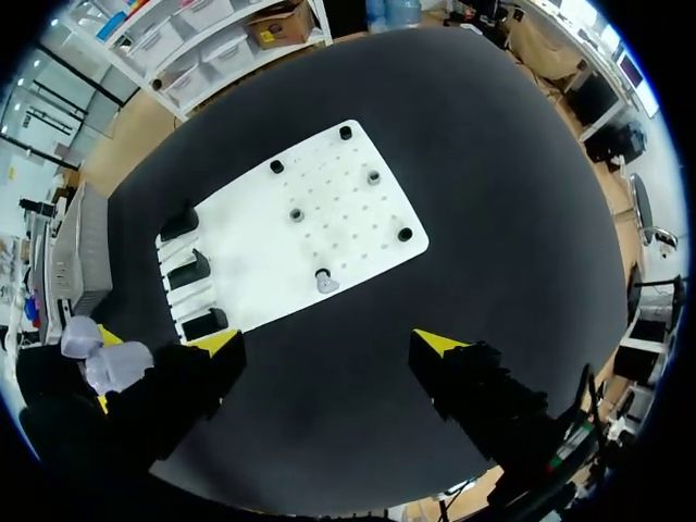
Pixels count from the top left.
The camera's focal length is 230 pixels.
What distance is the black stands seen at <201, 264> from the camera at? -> about 0.202 meters
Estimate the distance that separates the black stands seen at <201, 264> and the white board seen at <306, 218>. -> about 0.115 meters
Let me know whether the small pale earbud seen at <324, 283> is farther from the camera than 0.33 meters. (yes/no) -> no
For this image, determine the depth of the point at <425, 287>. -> about 0.197 meters
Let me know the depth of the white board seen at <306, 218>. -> about 0.216 meters
